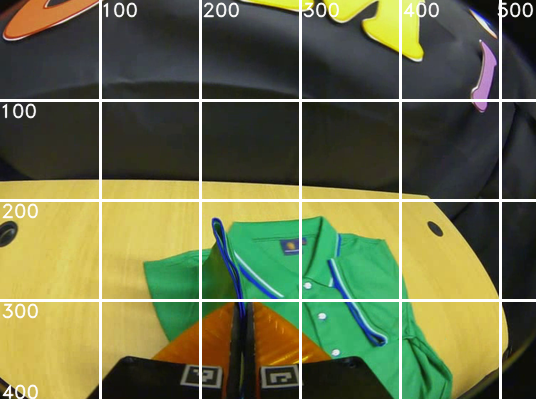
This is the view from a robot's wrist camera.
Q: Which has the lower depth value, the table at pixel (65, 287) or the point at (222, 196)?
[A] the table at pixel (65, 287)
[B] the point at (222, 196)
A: A
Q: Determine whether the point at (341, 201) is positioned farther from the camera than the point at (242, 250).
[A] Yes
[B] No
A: A
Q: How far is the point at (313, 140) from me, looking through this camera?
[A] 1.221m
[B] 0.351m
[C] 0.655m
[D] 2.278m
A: B
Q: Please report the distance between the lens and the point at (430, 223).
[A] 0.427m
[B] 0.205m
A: A
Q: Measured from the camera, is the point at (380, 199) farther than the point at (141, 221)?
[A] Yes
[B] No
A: A
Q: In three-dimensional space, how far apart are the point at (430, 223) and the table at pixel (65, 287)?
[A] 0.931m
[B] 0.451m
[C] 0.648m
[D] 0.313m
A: C
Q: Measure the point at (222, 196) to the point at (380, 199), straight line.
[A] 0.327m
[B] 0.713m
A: A
